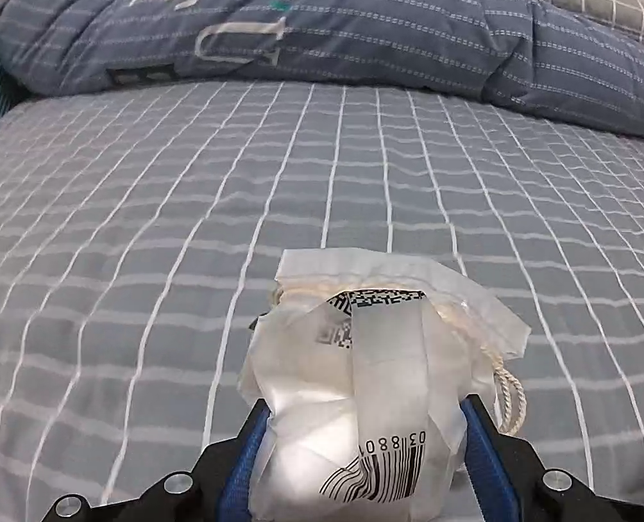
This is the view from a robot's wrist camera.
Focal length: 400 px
Prompt: At what distance from the camera does the bed at column 114, row 277 appear?
Response: 25.6 cm

Prompt: Work out how much farther the point at column 482, row 49 lies from the camera than the white pouch at column 370, row 405 does.
Response: 42.8 cm

Prompt: What's the z-distance of the point at column 192, row 185 from the camera?
Response: 35.5 cm

Prompt: From where this photo was taken, how far away is the point at column 152, row 292?
Response: 24.3 cm

